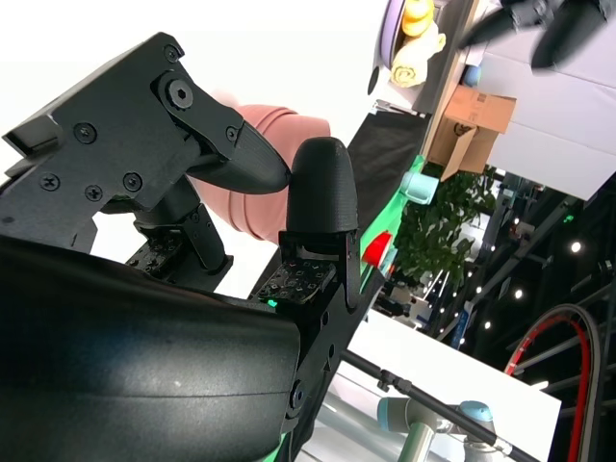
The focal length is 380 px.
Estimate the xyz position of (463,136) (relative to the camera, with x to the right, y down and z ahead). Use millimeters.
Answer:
(760, -482, 1880)

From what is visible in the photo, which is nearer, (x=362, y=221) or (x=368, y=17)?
(x=368, y=17)

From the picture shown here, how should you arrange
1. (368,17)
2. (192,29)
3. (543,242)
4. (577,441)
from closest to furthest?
(192,29), (368,17), (577,441), (543,242)

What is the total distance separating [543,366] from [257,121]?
5.19 metres

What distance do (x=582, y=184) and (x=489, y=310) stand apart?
3.08 m

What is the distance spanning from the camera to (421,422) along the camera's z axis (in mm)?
1257

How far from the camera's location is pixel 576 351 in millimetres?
3867

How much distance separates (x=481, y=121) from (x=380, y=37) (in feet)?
4.81

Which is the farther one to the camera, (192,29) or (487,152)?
(487,152)

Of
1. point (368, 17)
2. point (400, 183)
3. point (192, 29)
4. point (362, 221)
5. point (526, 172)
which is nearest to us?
point (192, 29)

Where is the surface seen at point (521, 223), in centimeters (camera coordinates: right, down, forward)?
(262.9, -11.5, 471.0)

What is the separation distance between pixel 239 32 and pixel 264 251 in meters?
0.34

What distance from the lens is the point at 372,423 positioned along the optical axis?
158.2 centimetres

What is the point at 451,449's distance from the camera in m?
1.67

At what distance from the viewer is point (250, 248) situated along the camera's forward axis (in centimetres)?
53.8

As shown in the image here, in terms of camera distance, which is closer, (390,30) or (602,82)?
(390,30)

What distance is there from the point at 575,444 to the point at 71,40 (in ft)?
12.74

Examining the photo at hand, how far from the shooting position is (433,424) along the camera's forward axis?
1.25 meters

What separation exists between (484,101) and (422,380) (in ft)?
4.80

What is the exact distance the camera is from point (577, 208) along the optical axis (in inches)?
173.08

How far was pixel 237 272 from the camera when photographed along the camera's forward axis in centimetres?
52.9

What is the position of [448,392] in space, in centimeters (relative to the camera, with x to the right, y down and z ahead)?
(68.1, 79.0, 187.1)

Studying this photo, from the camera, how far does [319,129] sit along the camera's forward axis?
0.939ft
